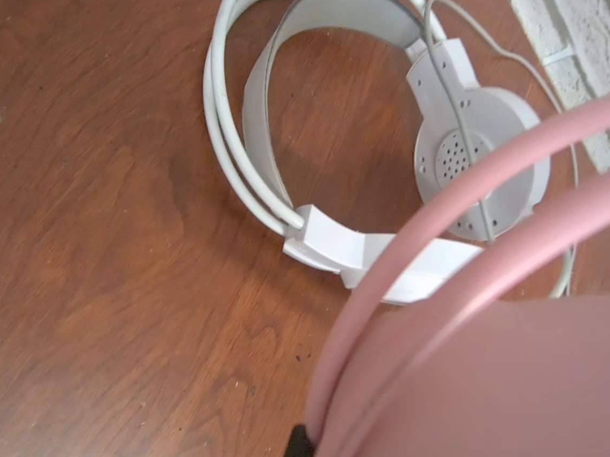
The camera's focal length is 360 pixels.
is the white headset seen at 315,122 behind the surface at 322,387 depth-wise Yep
For this image, determine the depth of the surface at 220,213. Give it in cm. About 21.6 cm
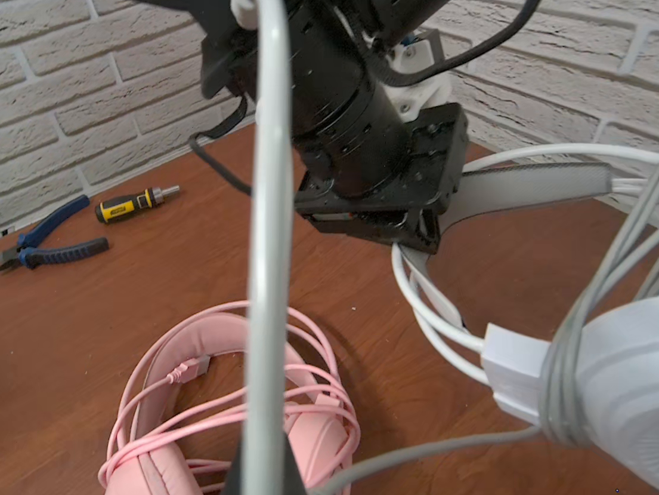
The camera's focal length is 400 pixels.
is the yellow-black screwdriver seen at 133,205 behind the surface at 499,346 depth-wise Yep
For this image, determine the depth of the surface at 2,324. Give it in cm. About 40.5 cm
